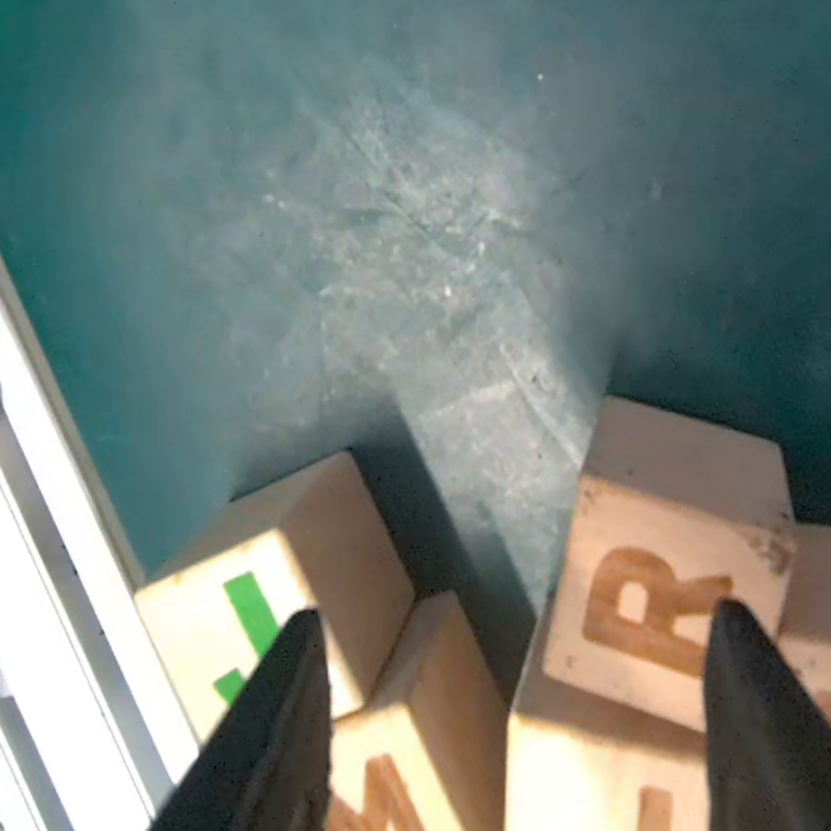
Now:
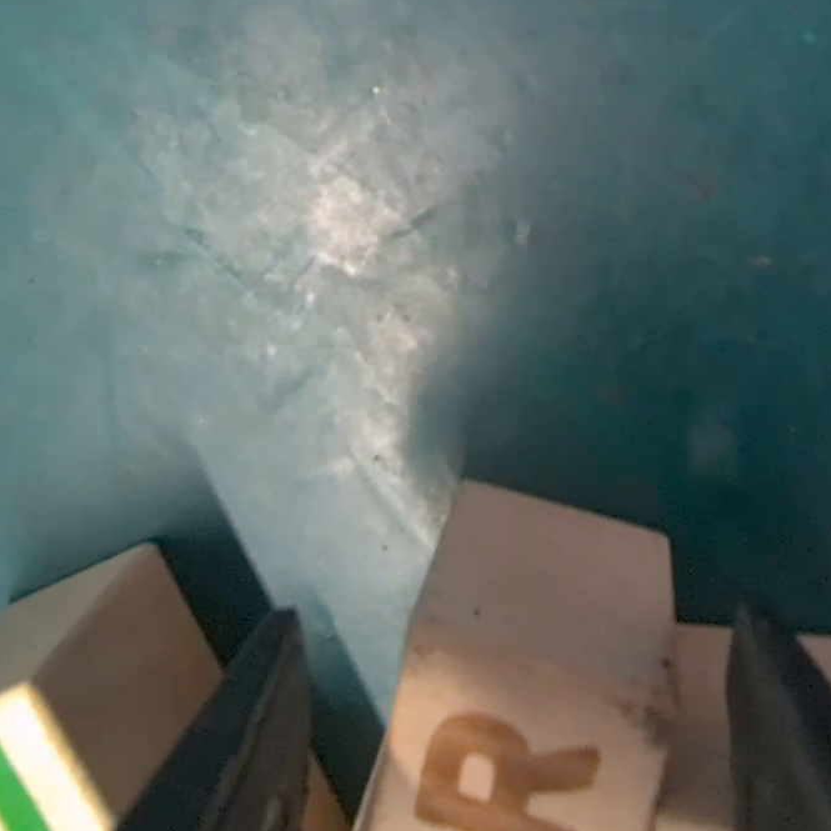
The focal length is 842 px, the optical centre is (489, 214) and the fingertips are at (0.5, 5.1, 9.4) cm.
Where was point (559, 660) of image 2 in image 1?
[700, 505]
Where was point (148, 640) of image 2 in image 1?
[349, 523]
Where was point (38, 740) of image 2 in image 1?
[284, 574]
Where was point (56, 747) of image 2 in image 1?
[297, 582]
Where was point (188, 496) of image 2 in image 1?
[378, 413]
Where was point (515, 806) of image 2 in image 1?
[664, 627]
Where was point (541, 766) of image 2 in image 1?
[685, 592]
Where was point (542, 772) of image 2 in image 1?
[686, 598]
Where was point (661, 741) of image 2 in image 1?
[784, 569]
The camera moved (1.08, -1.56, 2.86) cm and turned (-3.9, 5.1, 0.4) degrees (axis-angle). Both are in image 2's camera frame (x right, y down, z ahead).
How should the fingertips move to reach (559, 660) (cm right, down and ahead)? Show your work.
In image 1: (700, 505)
Lens distortion: small
Corrected for the turn = (700, 505) rotated by (3.9, -5.1, -0.4) degrees = (620, 436)
Shift in y = 436 − 660 = -224 px
Pixels from centre = 436 − 214 = 222 px
Depth = (focal length × move down − pixels from centre × move ahead) ÷ shift = (842 × (-1.56) − 222 × 2.86) ÷ (-224) = (-1313.52 − 634.92) ÷ (-224) = -1948.44 ÷ (-224) = 8.7 cm
Right of the camera ≈ 0.7 cm
Down from the camera ≈ 4.3 cm
From the fingertips = (right, down, depth) − fingertips = (0.7, 4.3, 8.7) − (0.5, 5.1, 9.4) = (0.2, -0.8, -0.7) cm
Between the fingers? maybe
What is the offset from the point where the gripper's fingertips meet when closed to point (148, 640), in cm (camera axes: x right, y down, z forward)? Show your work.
In image 1: (349, 523)
Lens distortion: small
Corrected for the turn = (349, 523) rotated by (3.9, -5.1, -0.4) degrees = (277, 466)
Shift in y = 466 − 640 = -174 px
Pixels from centre = 466 − 214 = 252 px
Depth = (focal length × move down − pixels from centre × move ahead) ÷ shift = (842 × (-1.56) − 252 × 2.86) ÷ (-174) = (-1313.52 − 720.72) ÷ (-174) = -2034.24 ÷ (-174) = 11.7 cm
Right of the camera ≈ -4.8 cm
Down from the camera ≈ 5.5 cm
From the fingertips = (right, down, depth) − fingertips = (-4.8, 5.5, 11.7) − (0.5, 5.1, 9.4) = (-5.3, 0.4, 2.3) cm
Between the fingers? no
